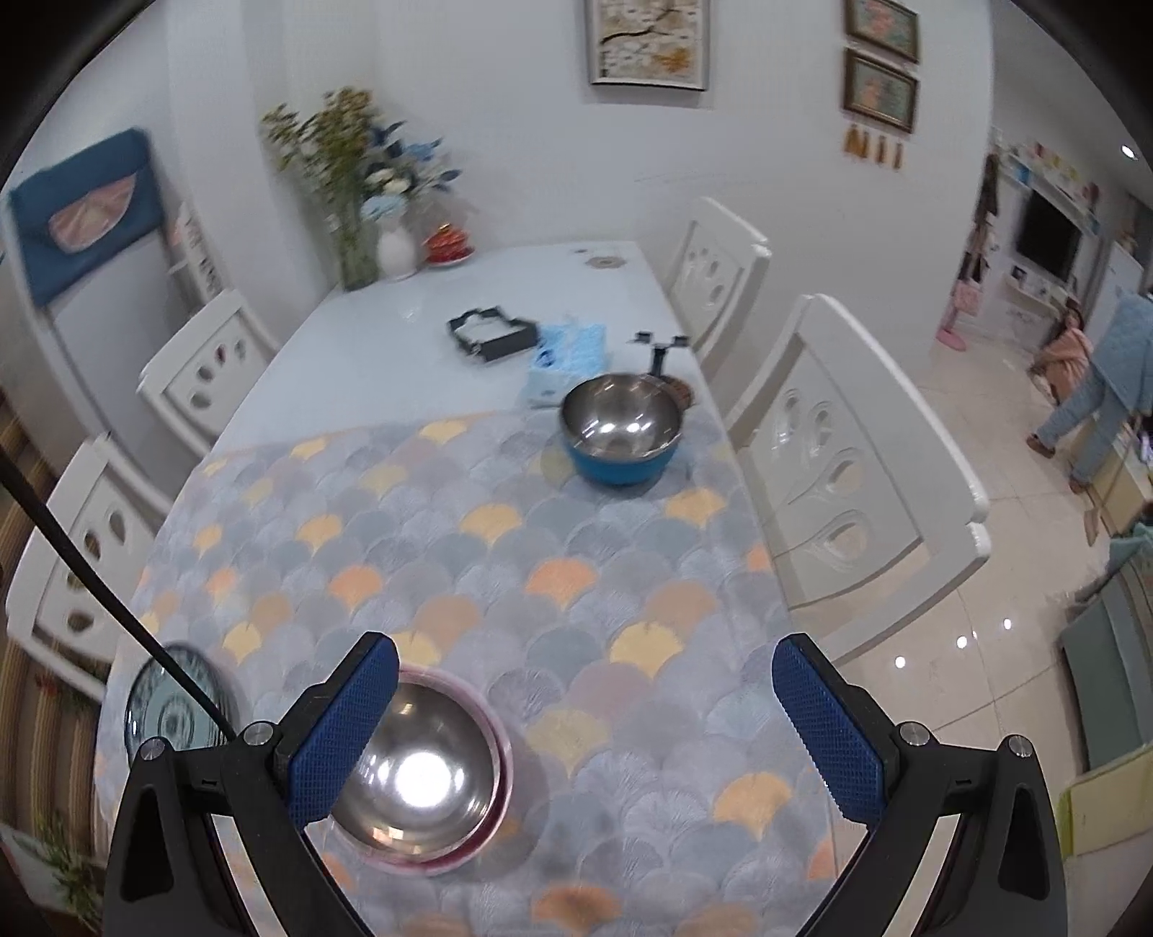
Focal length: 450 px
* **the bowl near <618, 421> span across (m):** 0.11
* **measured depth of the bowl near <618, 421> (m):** 0.45
